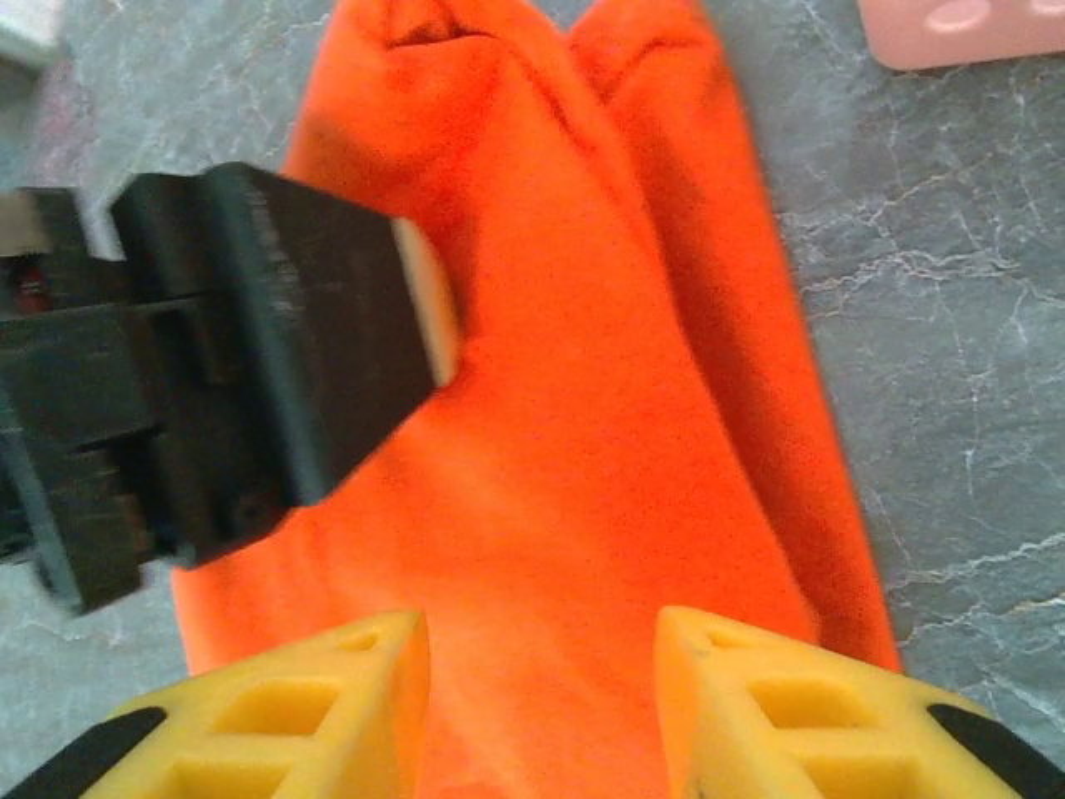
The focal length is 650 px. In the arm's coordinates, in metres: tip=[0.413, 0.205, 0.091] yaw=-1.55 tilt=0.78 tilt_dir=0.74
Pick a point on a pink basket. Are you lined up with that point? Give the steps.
Pink basket: pixel (916, 34)
Going straight down, the gripper lands at: (686, 580)
Error right in the image ~ 0.049 m
Error up in the image ~ 0.104 m
Image right, in the arm's axes = (cos(yaw), sin(yaw)) = (cos(-1.55), sin(-1.55)) = (0.021, -1.000)
Image up, in the arm's axes = (-sin(yaw), cos(yaw)) = (1.000, 0.021)
Move = error right * image right + error up * image up = 0.049 * (0.021, -1.000) + 0.104 * (1.000, 0.021) = (0.105, -0.047) m
Target = tip + move = (0.413, 0.205) + (0.105, -0.047) = (0.518, 0.158) m
Length of the move = sqrt(0.105**2 + (-0.047)**2) = 0.115 m
Lined up (within 0.02 m)? 0.115 >= 0.02, so no
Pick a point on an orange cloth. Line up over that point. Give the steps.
Orange cloth: pixel (626, 456)
Going straight down, the gripper lands at: (686, 580)
Error right in the image ~ -0.012 m
Error up in the image ~ 0.026 m
Image right, in the arm's axes = (cos(yaw), sin(yaw)) = (cos(-1.55), sin(-1.55)) = (0.021, -1.000)
Image up, in the arm's axes = (-sin(yaw), cos(yaw)) = (1.000, 0.021)
Move = error right * image right + error up * image up = -0.012 * (0.021, -1.000) + 0.026 * (1.000, 0.021) = (0.026, 0.013) m
Target = tip + move = (0.413, 0.205) + (0.026, 0.013) = (0.439, 0.218) m
Length of the move = sqrt(0.026**2 + 0.013**2) = 0.029 m
Lined up to begin with (within 0.02 m)? 0.029 >= 0.02, so no
